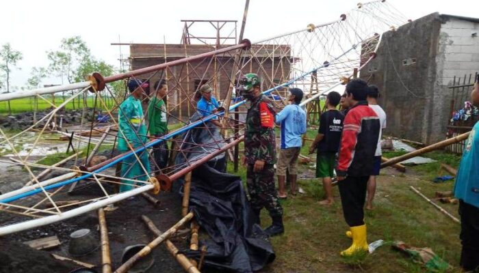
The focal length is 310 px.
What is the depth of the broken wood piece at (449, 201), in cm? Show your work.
Opposite edges: (438, 199), (457, 201)
Physical size ≈ 27.6 cm
Size in pixels = √((457 − 438)² + (201 − 199)²) = 19 px
Depth = focal length × physical size / size in pixels = 310 × 27.6 / 19 = 450.3 cm
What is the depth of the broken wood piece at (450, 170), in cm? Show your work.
Opposite edges: (440, 164), (456, 174)
Physical size ≈ 33.7 cm
Size in pixels = √((456 − 440)² + (174 − 164)²) = 19 px
Depth = focal length × physical size / size in pixels = 310 × 33.7 / 19 = 549.8 cm
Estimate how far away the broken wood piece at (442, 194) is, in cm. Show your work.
Opposite edges: (434, 194), (453, 193)
Physical size ≈ 27.0 cm
Size in pixels = √((453 − 434)² + (194 − 193)²) = 19 px
Depth = focal length × physical size / size in pixels = 310 × 27.0 / 19 = 440.5 cm
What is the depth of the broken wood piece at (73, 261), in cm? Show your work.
Opposite edges: (51, 254), (94, 267)
Physical size ≈ 37.6 cm
Size in pixels = √((94 − 51)² + (267 − 254)²) = 45 px
Depth = focal length × physical size / size in pixels = 310 × 37.6 / 45 = 259.0 cm
